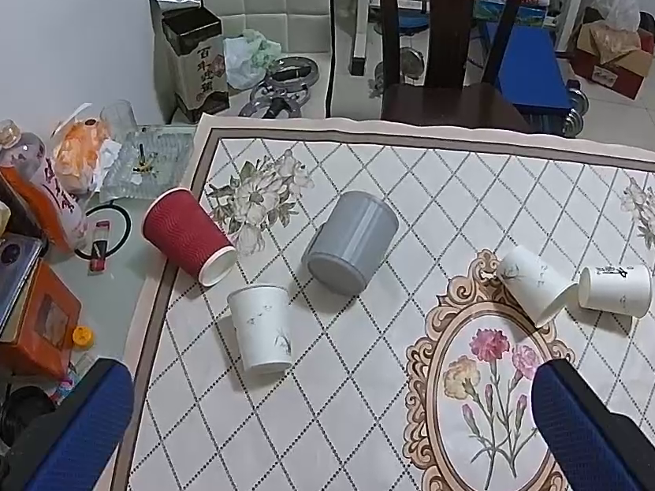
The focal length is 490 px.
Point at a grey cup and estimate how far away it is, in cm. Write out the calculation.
Pixel: (346, 252)
Opposite edges: (325, 285), (378, 199)
Size in pixels = √((378 - 325)² + (285 - 199)²) = 101 px
Physical size ≈ 12.0 cm
Depth = focal length × physical size / size in pixels = 490 × 12.0 / 101 = 58.2 cm
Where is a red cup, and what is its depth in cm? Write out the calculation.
Pixel: (179, 228)
Opposite edges: (154, 201), (226, 273)
Size in pixels = √((226 - 154)² + (273 - 201)²) = 102 px
Physical size ≈ 12.7 cm
Depth = focal length × physical size / size in pixels = 490 × 12.7 / 102 = 61.0 cm
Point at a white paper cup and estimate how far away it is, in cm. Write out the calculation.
Pixel: (258, 310)
Opposite edges: (257, 285), (262, 373)
Size in pixels = √((262 - 257)² + (373 - 285)²) = 88 px
Physical size ≈ 9.6 cm
Depth = focal length × physical size / size in pixels = 490 × 9.6 / 88 = 53.5 cm
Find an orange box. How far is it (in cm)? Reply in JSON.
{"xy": [35, 341], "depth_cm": 46.4}
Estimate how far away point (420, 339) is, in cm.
55.3
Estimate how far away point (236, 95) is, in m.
1.275
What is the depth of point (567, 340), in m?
0.544
